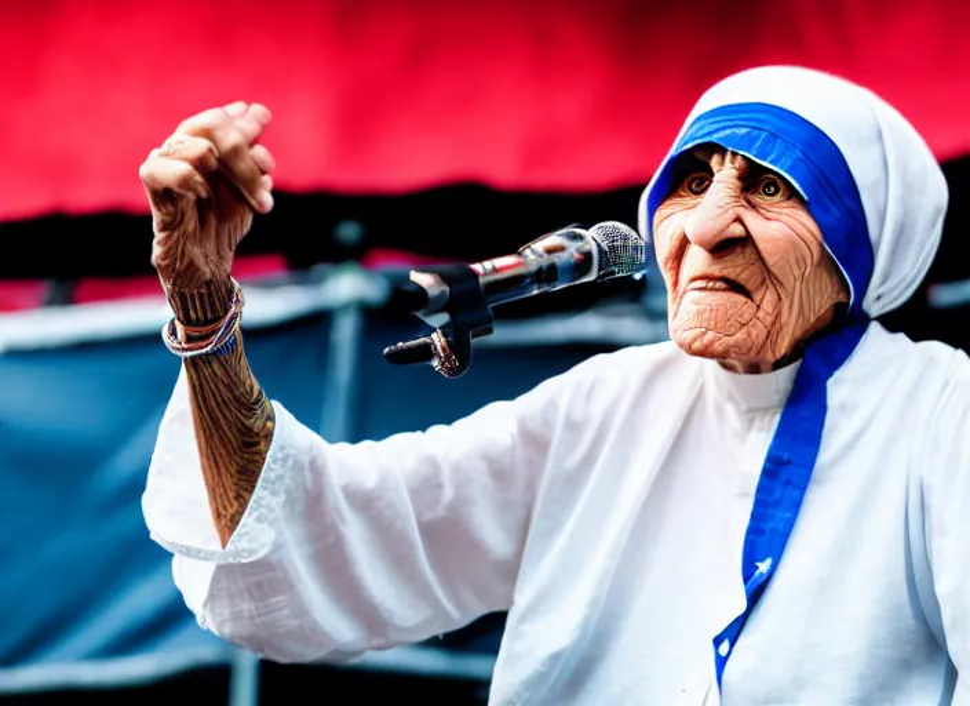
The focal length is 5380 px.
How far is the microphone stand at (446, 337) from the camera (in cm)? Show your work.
Edge pixels: (448, 265), (448, 378)
Actual span ~ 7.9 cm
Span in pixels = 378 - 265 = 113 px
Distance = focal length * actual span / span in pixels = 5380 * 7.9 / 113 = 376.1 cm
